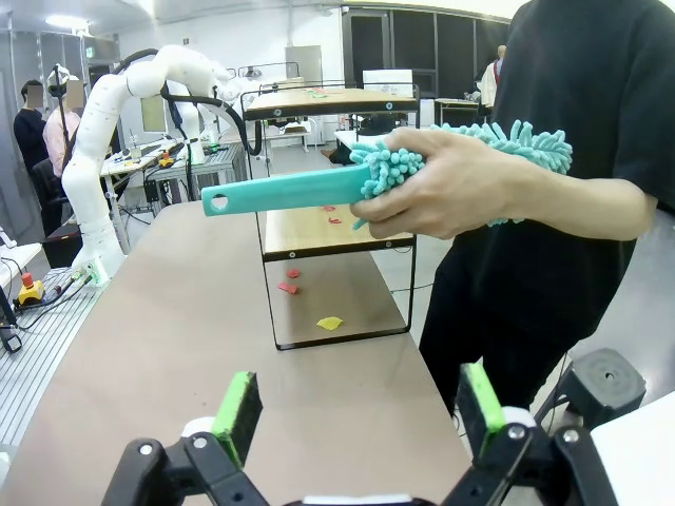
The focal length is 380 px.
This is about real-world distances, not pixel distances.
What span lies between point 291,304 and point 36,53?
168.16 inches

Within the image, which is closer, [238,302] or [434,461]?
[434,461]

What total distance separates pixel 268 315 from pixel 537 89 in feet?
1.770

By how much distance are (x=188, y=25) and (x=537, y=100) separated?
490.0 centimetres

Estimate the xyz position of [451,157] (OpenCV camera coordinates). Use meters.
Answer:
(0.100, -0.084, 0.287)

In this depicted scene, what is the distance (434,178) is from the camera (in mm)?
284

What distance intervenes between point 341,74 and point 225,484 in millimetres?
4767

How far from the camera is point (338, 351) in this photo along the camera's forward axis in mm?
533

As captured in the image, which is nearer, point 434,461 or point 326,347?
point 434,461

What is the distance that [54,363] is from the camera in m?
0.770

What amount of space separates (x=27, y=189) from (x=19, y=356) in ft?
9.790

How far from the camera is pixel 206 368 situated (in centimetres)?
53.5

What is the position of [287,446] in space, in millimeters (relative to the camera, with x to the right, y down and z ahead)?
(-44, 205, 398)

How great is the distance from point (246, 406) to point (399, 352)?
16.14 inches

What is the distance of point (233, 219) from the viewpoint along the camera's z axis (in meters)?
1.076

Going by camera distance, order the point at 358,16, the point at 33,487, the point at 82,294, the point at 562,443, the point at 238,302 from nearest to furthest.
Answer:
the point at 562,443
the point at 33,487
the point at 238,302
the point at 82,294
the point at 358,16

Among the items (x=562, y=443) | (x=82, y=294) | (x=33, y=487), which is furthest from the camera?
(x=82, y=294)

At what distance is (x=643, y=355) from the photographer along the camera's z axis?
1.361 metres

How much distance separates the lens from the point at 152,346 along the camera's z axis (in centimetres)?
59.7

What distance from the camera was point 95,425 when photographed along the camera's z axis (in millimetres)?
440

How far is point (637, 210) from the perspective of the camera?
31.5 cm

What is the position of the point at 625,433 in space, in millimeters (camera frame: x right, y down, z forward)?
(336, 191, 305)
